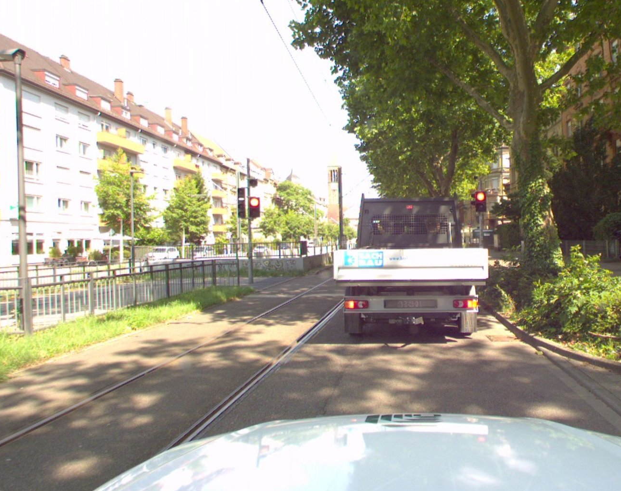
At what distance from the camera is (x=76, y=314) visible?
11.0m

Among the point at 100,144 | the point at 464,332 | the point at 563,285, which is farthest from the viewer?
the point at 100,144

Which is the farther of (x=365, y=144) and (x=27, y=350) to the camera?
(x=365, y=144)

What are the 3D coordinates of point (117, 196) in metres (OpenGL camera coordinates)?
(-14.65, 3.83, -40.23)

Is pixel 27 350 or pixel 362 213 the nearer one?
pixel 27 350

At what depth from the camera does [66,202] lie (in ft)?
160

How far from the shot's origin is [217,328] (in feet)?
28.8

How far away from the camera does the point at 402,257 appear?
6230 mm

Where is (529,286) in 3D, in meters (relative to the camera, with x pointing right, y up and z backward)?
(4.35, -0.81, -8.56)

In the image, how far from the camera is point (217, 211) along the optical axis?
80.4 meters

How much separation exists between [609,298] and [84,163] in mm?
52760

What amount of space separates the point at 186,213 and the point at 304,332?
43405mm

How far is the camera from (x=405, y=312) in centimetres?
655

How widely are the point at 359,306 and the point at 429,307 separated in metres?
1.01

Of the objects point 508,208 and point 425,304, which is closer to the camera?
point 425,304

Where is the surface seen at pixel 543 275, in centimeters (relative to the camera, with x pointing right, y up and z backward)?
(467, -59, -859)

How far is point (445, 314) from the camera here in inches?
254

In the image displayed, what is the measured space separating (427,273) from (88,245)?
51472mm

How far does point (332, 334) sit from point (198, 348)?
6.54 ft

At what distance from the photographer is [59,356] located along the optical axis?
7036mm

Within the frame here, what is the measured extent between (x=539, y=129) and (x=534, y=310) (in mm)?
5431

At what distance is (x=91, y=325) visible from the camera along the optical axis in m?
8.95

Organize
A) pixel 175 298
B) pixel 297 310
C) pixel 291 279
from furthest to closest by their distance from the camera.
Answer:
pixel 291 279, pixel 175 298, pixel 297 310
